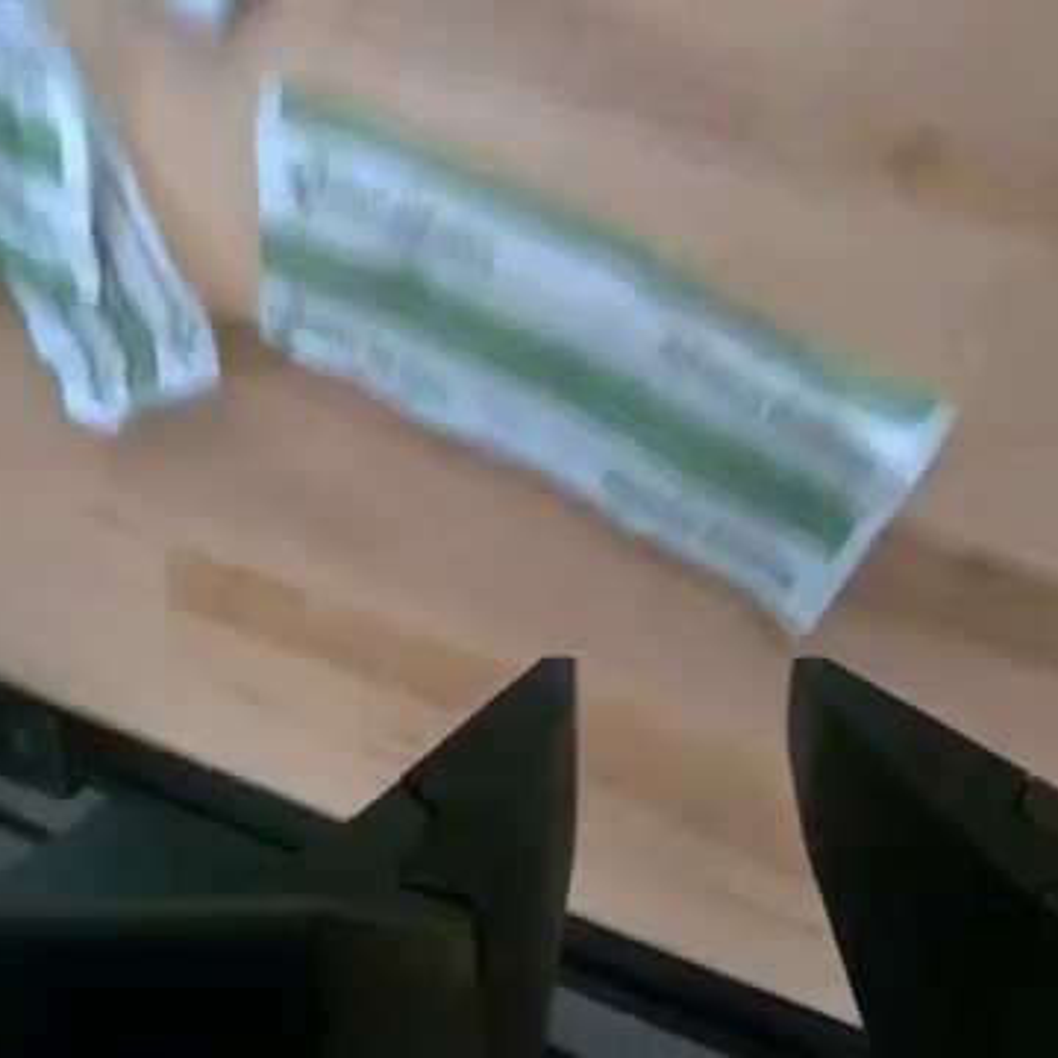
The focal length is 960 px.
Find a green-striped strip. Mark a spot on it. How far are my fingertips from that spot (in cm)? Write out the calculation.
Where the fingertips would meet: pixel (696, 692), depth ≈ 10.9 cm
Green-striped strip: pixel (480, 336), depth ≈ 12.3 cm
Ahead = object depth - fingertip depth = 12.3 - 10.9 = 1.4 cm
Right of the fingertips ≈ -2.6 cm
Down from the fingertips ≈ -4.3 cm
Total distance = √(ahead² + right² + down²) = √(1.4² + (-2.6)² + (-4.3)²) = 5.2 cm
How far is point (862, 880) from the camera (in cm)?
8.3
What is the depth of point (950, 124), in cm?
9.8
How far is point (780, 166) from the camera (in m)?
0.104
